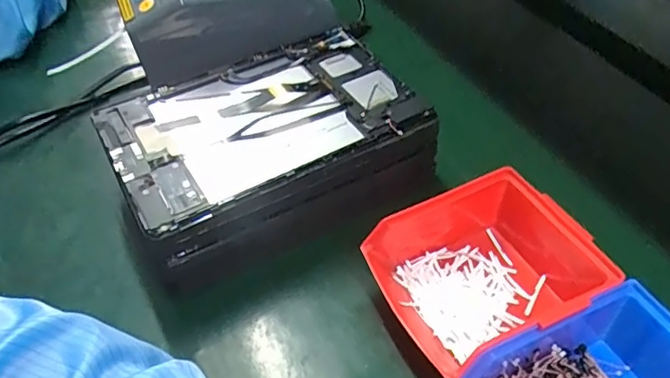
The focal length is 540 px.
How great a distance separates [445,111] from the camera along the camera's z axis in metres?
0.725

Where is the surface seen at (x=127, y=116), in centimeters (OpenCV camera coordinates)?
(-16.8, -5.9, 43.6)

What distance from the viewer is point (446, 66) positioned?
26.59 inches

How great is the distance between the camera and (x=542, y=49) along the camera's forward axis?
102.8 cm

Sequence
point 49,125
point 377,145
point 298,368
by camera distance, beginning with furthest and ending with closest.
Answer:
1. point 49,125
2. point 377,145
3. point 298,368

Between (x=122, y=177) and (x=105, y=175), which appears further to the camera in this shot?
(x=105, y=175)

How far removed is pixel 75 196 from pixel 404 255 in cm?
30.1

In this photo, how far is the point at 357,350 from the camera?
387mm

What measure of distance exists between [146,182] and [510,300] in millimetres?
280

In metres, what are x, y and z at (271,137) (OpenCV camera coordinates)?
(-0.051, -0.041, 0.433)

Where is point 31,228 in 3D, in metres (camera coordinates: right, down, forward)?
(-0.261, 0.034, 0.465)

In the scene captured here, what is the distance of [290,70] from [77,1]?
0.407 meters

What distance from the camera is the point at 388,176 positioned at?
44.3cm

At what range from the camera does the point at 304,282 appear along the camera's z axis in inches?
17.11

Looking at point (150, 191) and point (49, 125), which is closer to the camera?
point (150, 191)

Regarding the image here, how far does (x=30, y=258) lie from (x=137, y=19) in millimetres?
219

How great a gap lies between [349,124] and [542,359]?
21.9 centimetres

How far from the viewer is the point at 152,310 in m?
0.417

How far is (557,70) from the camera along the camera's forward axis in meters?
1.089

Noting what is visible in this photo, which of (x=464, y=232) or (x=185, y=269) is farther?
(x=464, y=232)

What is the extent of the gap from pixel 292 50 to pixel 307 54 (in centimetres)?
1.4

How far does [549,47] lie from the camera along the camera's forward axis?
40.45 inches

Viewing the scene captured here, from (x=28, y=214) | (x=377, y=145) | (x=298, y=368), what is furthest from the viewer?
(x=28, y=214)
